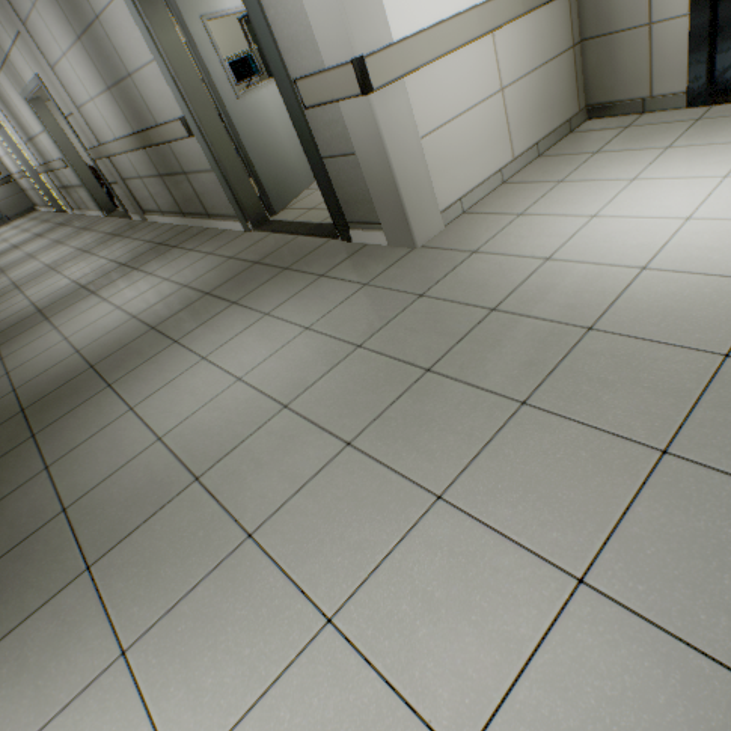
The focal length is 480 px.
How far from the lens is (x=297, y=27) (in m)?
2.87

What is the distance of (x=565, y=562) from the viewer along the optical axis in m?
1.27

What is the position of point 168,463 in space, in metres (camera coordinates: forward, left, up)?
(2.31, 0.92, -0.46)

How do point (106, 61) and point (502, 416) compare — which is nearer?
point (502, 416)

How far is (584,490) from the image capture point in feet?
4.65

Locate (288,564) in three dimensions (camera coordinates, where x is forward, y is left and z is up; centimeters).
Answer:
(161, 25, -66)

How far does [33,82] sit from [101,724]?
8.94 m

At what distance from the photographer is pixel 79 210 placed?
36.6 ft

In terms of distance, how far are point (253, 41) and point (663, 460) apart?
27.2 feet

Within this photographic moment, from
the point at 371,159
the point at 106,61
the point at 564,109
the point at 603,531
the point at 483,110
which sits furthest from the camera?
the point at 106,61

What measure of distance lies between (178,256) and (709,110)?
4.92 meters

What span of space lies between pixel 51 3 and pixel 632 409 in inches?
267

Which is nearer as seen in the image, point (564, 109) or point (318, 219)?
point (564, 109)

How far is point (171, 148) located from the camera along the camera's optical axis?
532 centimetres

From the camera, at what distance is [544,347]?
2.00m

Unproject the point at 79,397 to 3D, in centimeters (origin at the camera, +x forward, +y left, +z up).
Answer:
(328, 187, -21)

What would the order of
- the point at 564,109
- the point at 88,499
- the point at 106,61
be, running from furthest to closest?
1. the point at 106,61
2. the point at 564,109
3. the point at 88,499

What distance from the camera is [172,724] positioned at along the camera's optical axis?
4.37 feet

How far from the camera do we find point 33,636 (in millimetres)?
1764

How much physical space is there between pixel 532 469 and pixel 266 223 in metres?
4.21

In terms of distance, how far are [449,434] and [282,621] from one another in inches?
32.9

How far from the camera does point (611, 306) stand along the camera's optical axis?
2.05 metres

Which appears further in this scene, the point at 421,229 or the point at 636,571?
the point at 421,229
